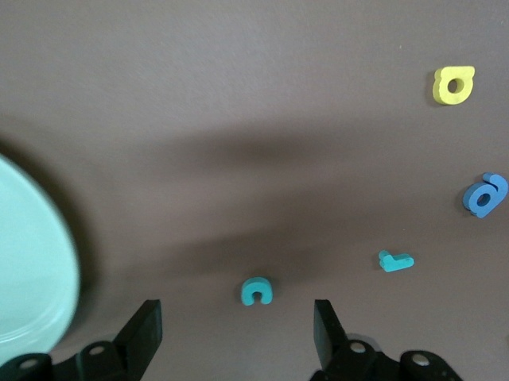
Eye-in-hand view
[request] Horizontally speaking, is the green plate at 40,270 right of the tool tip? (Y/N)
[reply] N
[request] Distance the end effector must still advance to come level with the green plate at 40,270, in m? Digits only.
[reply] 0.061
